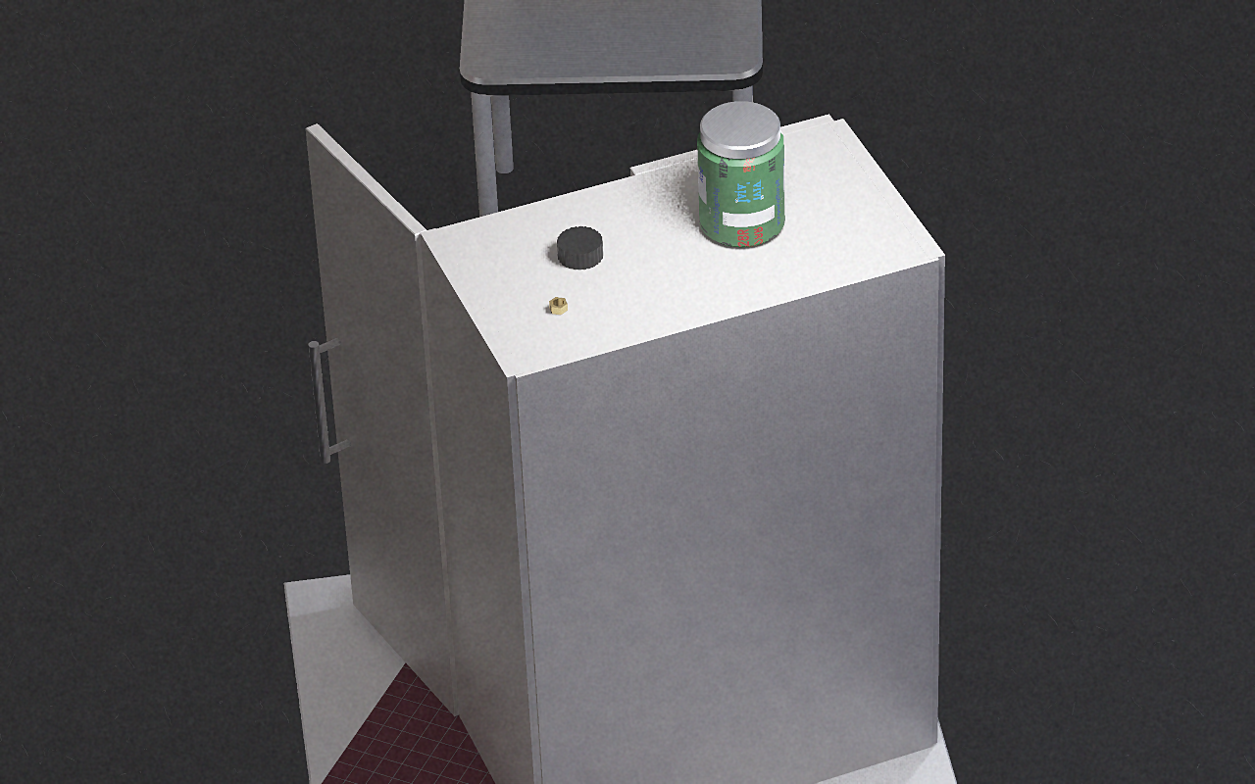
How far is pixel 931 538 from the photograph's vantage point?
14.813 ft

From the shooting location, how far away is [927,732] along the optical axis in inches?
184.71

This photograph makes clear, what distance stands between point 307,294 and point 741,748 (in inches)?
90.79

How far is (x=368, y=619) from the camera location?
4883mm

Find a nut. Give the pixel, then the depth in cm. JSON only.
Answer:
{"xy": [558, 306], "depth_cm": 423.4}

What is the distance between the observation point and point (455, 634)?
4678 millimetres

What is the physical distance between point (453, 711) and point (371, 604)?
0.174 metres

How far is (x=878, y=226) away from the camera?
432.6cm

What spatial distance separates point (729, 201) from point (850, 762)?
719 millimetres

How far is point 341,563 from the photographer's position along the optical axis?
20.631 feet

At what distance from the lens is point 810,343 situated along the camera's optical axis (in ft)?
14.060

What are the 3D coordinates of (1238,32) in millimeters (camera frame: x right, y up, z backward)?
(995, 585, -7200)

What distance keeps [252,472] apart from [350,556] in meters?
1.611

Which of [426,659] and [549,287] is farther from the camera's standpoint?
[426,659]

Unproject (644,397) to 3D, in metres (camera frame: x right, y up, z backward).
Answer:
(0.016, -0.005, -4.245)

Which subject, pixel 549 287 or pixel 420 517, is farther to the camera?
pixel 420 517

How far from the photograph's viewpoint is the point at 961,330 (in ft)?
21.782

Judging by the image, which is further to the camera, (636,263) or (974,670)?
(974,670)
